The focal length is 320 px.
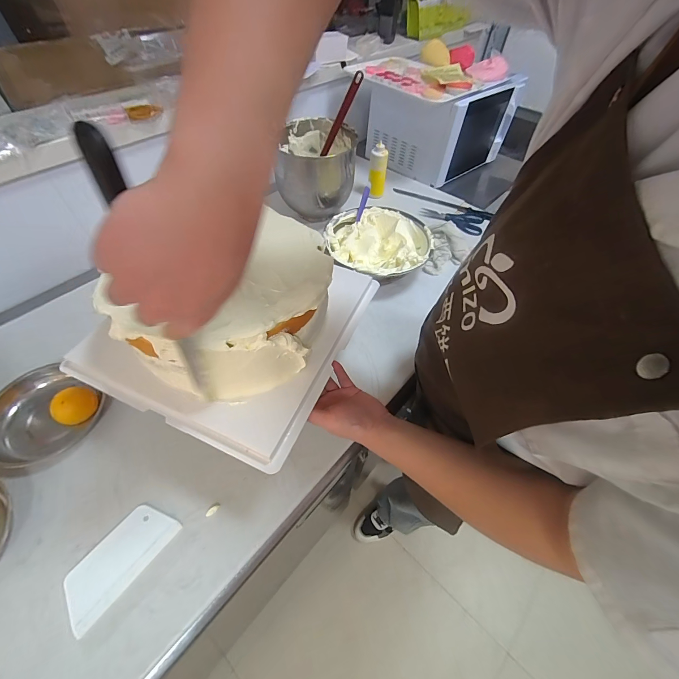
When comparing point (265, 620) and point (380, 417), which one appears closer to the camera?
point (380, 417)

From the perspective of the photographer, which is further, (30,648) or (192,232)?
(30,648)

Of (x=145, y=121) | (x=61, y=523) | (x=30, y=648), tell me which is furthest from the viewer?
(x=145, y=121)

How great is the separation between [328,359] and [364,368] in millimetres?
199

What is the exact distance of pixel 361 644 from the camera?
3.453 ft

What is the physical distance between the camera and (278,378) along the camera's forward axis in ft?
1.423

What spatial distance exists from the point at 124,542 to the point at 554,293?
60.5 centimetres

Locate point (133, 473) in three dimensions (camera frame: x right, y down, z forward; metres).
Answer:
(-0.327, 0.213, 0.509)

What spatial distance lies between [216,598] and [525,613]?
1288 millimetres

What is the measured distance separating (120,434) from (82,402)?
9.9 cm

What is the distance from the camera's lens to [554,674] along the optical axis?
40.35 inches

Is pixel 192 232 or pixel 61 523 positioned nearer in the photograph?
pixel 192 232

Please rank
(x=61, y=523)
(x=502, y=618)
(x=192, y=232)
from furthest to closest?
(x=502, y=618), (x=61, y=523), (x=192, y=232)

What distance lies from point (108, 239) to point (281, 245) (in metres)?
0.279

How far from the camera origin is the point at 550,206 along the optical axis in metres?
0.229

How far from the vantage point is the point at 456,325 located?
1.131 ft

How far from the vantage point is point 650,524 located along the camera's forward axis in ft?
0.646

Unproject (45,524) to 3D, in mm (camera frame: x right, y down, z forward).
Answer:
(-429, 270, 468)

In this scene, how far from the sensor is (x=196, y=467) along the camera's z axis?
52.2 cm

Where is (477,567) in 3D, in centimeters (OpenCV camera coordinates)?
(53.1, 88.0, 123.7)

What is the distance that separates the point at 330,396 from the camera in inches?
19.48

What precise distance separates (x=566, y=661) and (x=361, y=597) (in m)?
0.697

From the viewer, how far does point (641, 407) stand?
164 millimetres
